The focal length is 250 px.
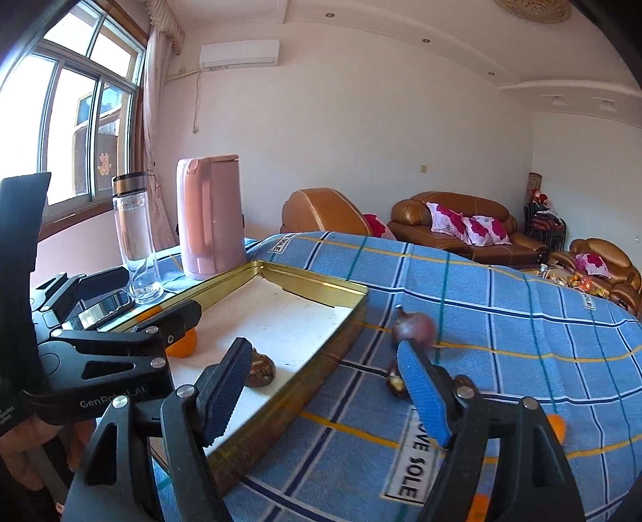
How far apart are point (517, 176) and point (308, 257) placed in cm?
426.4

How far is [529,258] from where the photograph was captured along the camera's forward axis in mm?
2162

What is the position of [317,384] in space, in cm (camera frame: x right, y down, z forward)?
(-0.5, 9.8, 20.9)

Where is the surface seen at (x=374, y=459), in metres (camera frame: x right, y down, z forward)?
(0.038, 0.138, 0.146)

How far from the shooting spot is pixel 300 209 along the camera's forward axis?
5.141 feet

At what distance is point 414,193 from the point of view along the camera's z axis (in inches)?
104.43

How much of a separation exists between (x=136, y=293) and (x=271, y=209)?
7.308ft

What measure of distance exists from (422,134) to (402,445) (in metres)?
3.077

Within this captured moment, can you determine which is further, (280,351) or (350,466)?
(280,351)

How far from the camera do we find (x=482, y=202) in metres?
2.615

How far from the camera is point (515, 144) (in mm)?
2620

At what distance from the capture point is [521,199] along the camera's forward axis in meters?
2.984

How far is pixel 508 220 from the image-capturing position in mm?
2659

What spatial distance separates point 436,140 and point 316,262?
293.3 cm

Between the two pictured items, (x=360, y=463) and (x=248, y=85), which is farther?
(x=248, y=85)

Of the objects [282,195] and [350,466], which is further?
[282,195]

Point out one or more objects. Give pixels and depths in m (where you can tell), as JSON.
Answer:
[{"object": "dark round fruit", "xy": [415, 329], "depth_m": 0.246}, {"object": "phone", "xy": [102, 309]}, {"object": "date", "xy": [395, 386], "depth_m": 0.195}]

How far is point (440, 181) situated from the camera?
8.694ft
